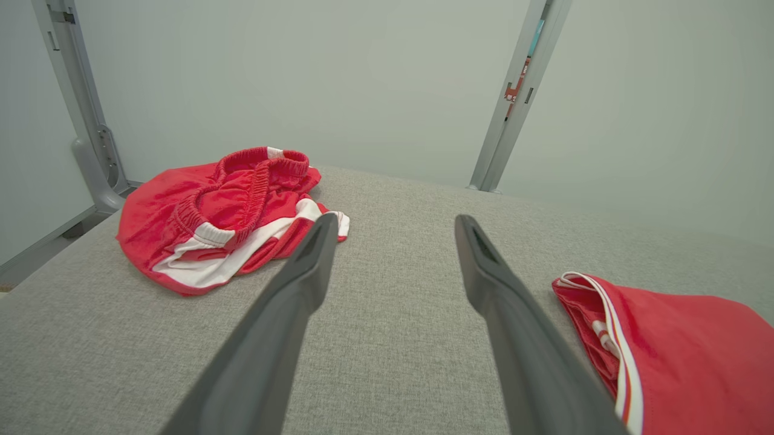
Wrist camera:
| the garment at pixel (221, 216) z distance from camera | 24.5 centimetres. |
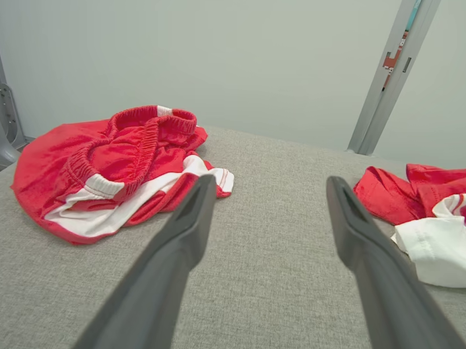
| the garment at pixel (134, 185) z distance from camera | 22.6 centimetres. |
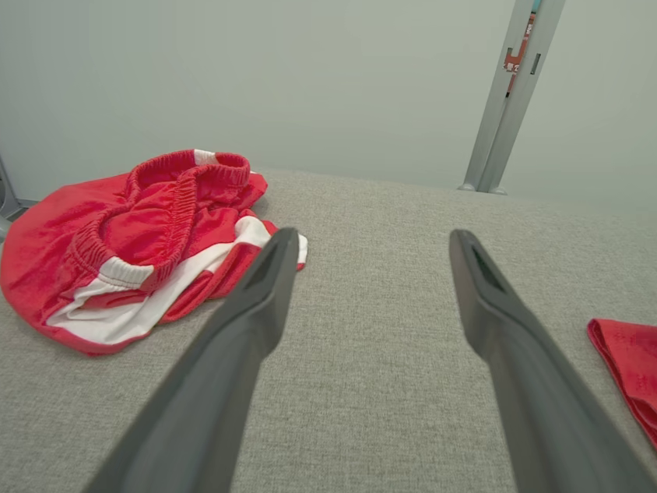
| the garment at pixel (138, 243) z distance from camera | 24.0 centimetres. |
